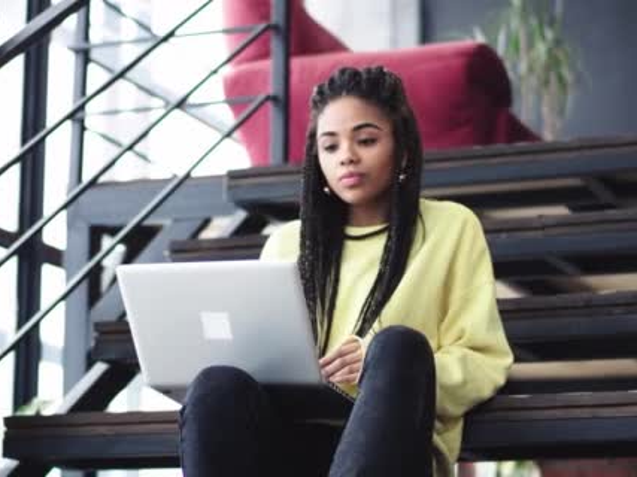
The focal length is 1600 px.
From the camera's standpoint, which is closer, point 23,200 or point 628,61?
point 23,200

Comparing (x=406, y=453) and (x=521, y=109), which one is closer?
(x=406, y=453)

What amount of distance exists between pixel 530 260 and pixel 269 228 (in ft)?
2.84

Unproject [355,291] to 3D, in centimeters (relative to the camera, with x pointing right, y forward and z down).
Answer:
(6, 237, 8)

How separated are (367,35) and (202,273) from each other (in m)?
4.93

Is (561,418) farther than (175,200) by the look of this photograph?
No

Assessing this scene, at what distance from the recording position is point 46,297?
389cm

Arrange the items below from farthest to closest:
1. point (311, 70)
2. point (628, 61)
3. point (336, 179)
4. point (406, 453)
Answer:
1. point (628, 61)
2. point (311, 70)
3. point (336, 179)
4. point (406, 453)

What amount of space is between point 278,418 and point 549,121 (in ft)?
14.4

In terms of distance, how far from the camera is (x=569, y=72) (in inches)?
253

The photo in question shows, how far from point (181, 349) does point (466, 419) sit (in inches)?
16.2

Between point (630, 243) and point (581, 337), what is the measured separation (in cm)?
25

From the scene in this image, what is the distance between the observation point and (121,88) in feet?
14.2

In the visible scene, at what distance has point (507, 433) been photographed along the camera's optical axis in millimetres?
2227

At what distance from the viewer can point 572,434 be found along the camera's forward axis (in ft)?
7.26

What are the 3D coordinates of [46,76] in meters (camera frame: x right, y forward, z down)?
(-0.66, 3.89, -0.39)

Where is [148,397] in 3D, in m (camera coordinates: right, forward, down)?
(-0.47, 4.40, 0.44)

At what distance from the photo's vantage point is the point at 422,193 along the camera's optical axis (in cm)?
311

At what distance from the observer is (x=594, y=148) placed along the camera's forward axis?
2934 mm

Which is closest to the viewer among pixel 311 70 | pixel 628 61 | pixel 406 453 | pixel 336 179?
pixel 406 453

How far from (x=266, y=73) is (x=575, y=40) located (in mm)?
3051

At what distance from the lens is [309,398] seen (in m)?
2.16

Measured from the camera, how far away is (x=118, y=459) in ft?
8.10
